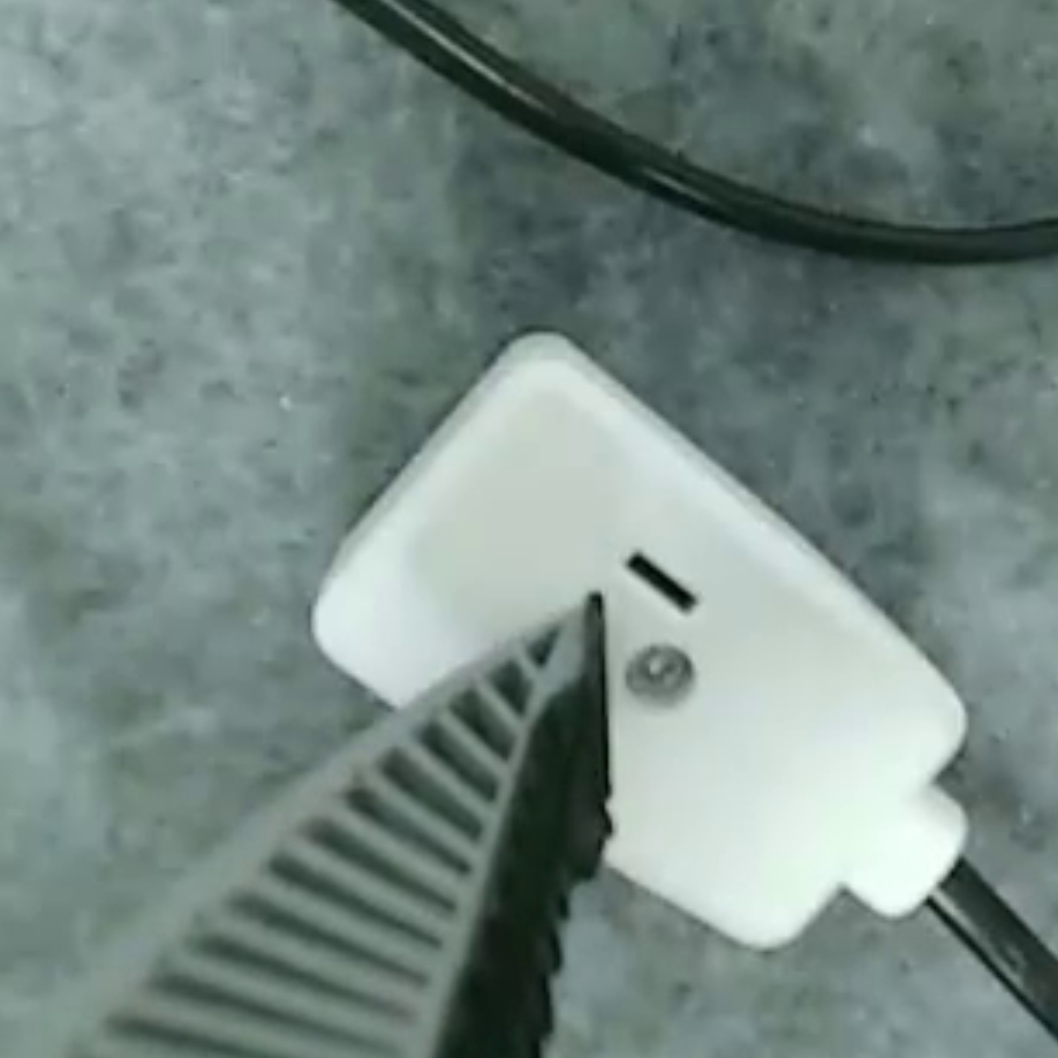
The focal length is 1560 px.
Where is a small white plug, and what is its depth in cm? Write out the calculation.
Location: (779, 727)
Edges: (409, 468), (928, 893)
Span in the image = sqrt((928 - 409)^2 + (893 - 468)^2) = 671 px
True span: about 5.7 cm
Depth = focal length * true span / span in the image = 1560 * 5.7 / 671 = 13.3 cm
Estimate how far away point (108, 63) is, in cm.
12.6
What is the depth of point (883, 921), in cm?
15.1
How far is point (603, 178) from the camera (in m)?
0.135
